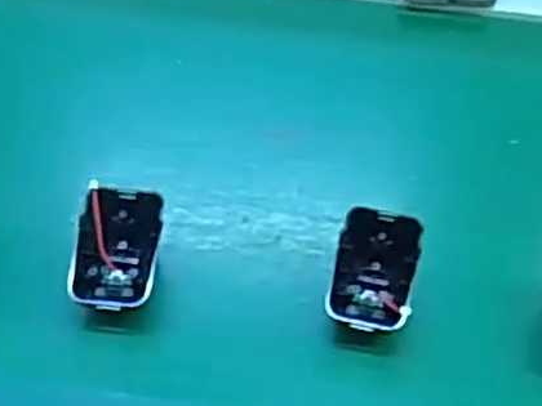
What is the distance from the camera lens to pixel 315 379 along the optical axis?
443mm

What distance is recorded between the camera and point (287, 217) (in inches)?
20.80

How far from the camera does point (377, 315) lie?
1.514 ft

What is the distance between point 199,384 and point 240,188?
150 mm

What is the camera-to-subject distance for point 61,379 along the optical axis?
1.467 feet

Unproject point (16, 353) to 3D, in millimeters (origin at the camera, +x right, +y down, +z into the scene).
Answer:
(-138, 82, 461)

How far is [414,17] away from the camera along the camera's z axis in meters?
0.734

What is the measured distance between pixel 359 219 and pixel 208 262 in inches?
3.64

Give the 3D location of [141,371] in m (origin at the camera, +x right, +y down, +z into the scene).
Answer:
(-0.069, 0.090, 0.450)

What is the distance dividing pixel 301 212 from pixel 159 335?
0.125 metres

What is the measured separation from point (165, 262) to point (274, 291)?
0.067 m

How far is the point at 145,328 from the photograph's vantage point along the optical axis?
1.544ft

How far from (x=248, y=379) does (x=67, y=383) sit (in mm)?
95

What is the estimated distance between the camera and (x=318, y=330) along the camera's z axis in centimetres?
46.5

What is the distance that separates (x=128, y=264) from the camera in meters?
0.479

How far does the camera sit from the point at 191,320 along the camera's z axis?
0.471 metres

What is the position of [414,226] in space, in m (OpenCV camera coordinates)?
(0.080, 0.013, 0.474)
